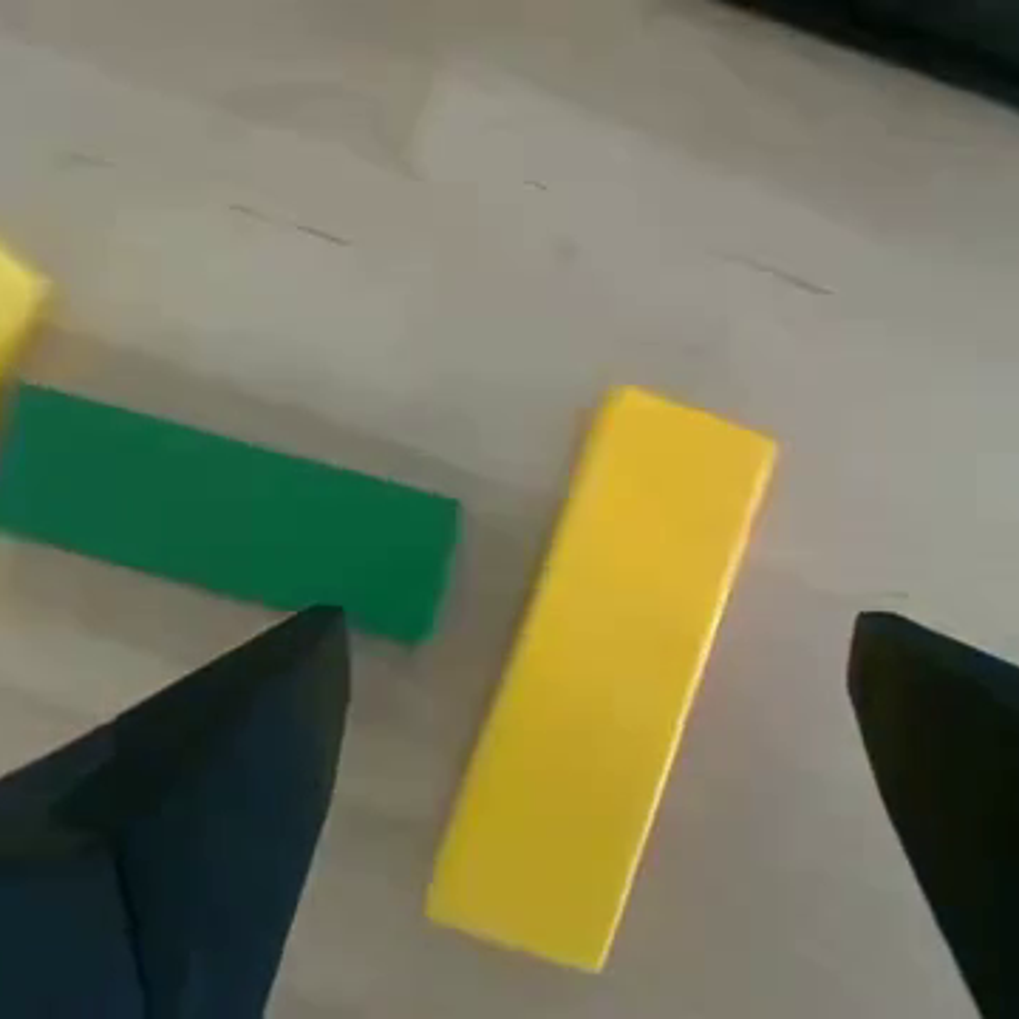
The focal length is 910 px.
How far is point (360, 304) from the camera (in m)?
0.162
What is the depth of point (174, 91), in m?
0.164
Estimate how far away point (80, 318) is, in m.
0.158
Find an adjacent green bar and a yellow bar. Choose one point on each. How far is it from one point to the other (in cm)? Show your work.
Adjacent green bar: at (219, 510), depth ≈ 14.4 cm
Yellow bar: at (607, 672), depth ≈ 14.1 cm
Difference across the image ≈ 6.6 cm
Depth difference = 14.4 − 14.1 = 0.3 cm
Distance = √(difference across the image² + depth difference²) = √(6.6² + 0.3²) = 6.6 cm
